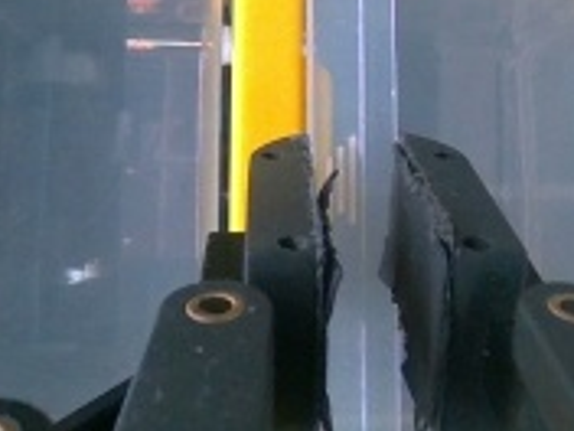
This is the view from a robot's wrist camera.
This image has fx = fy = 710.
### Find the depth of the spot at (249, 86). In inches, please. Tell me briefly.
Close to 4.3 in.

### Could you work out the distance between the spot at (334, 63) and the spot at (308, 125)? In inches, please. Tell me briefly.
Roughly 0.4 in in a straight line.

### By how much does the camera's distance to the spot at (308, 1) exceed its distance to the spot at (471, 302)? In inches, please. Answer in a sentence.
It's 1.2 in farther away.

### Let me know the depth of the spot at (386, 207). In inches, please. Answer in a sentence.
The depth is 3.7 in.

### Could you estimate how far the spot at (308, 125) is from the camera? In inches, please. Answer in a sentence.
The camera is 3.8 in from the spot at (308, 125).

### Please tell me the depth of the spot at (334, 63) as seen from the camera. In inches, please. Tell me briefly.
Estimated at 3.7 in.

### How far does the spot at (278, 279) lie from the point of view of this shot? In inches, please. Answer in a sentence.
It's roughly 3.0 in from the lens.

